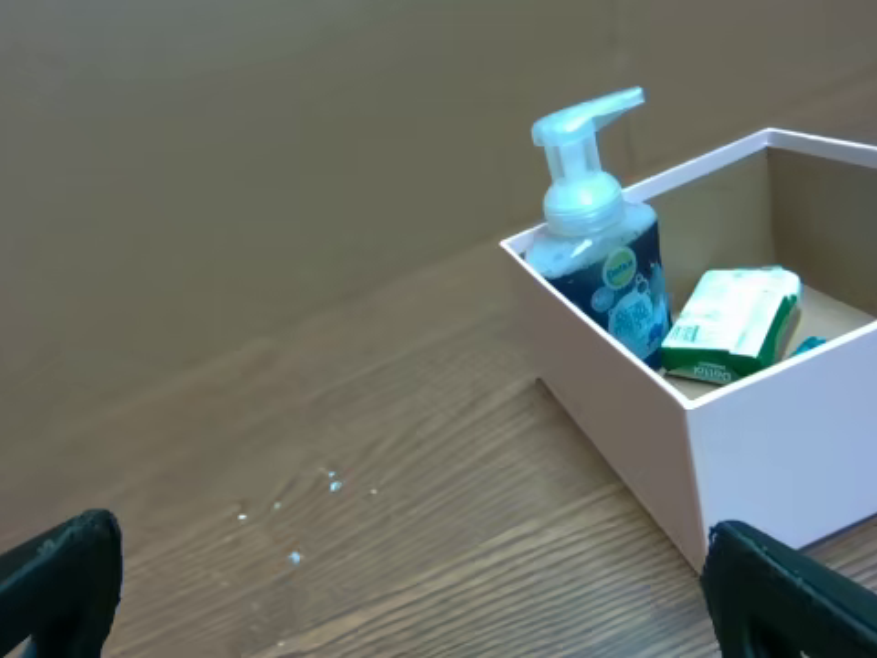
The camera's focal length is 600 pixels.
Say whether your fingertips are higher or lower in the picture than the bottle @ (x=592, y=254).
lower
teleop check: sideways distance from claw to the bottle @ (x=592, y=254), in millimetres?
right 92 millimetres
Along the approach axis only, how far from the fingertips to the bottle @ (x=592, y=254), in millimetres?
232 millimetres
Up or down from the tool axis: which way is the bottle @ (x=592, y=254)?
down
